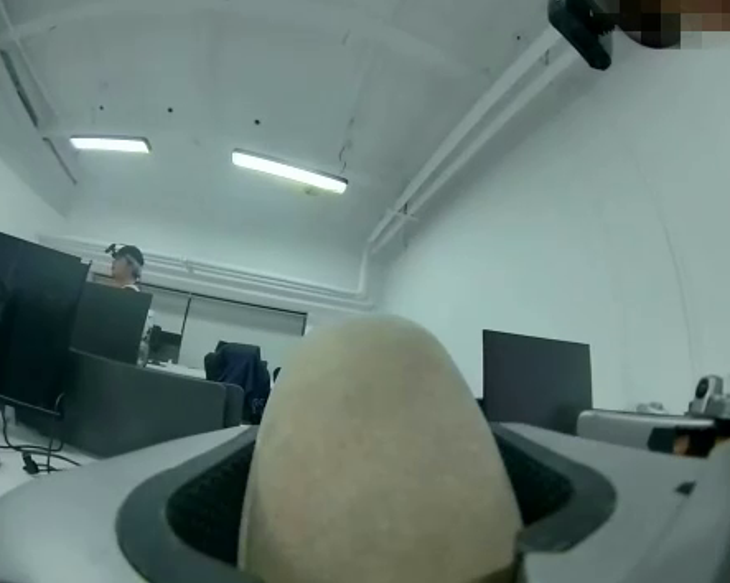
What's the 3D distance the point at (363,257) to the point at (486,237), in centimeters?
189

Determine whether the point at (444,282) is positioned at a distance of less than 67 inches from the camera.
No.

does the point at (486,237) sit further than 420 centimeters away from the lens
No.

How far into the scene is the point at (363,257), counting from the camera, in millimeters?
3464

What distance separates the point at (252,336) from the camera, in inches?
132

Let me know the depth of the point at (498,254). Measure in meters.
1.72

